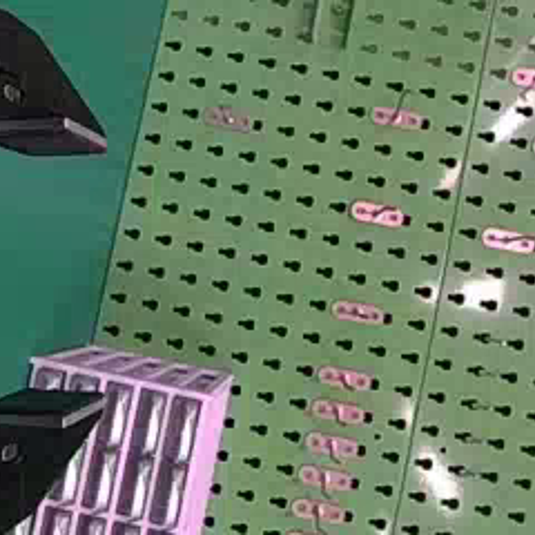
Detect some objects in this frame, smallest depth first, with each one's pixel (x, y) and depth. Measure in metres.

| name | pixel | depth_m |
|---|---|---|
| pink storage organizer | [146, 467] | 0.559 |
| pink pegboard hook | [339, 449] | 0.707 |
| pink pegboard hook | [304, 509] | 0.707 |
| pink pegboard hook | [322, 478] | 0.709 |
| pink pegboard hook | [344, 413] | 0.710 |
| pink pegboard hook | [333, 375] | 0.713 |
| pink pegboard hook | [371, 212] | 0.718 |
| pink pegboard hook | [344, 310] | 0.719 |
| pink pegboard hook | [397, 117] | 0.725 |
| pink pegboard hook | [217, 117] | 0.731 |

